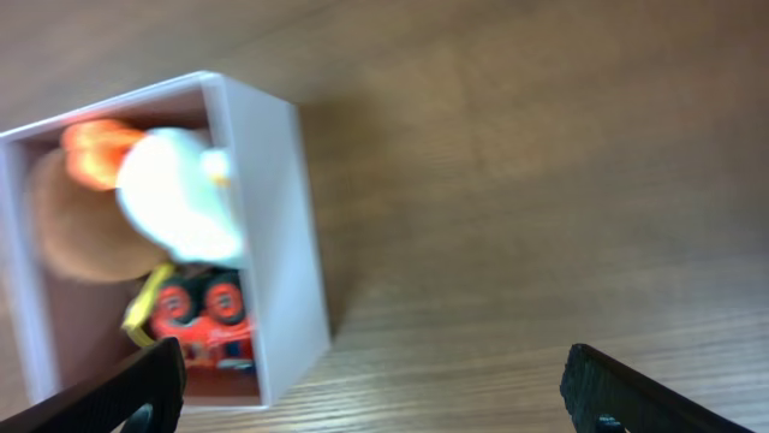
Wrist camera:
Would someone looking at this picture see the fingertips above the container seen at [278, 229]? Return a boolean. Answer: False.
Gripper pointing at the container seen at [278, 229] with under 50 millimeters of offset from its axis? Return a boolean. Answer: False
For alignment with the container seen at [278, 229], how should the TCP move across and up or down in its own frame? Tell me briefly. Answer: Go 66 millimeters to the left and 39 millimeters down.
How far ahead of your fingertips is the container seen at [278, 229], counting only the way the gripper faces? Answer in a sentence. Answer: For the fingertips to be even with the container seen at [278, 229], the arm must advance 147 millimeters.
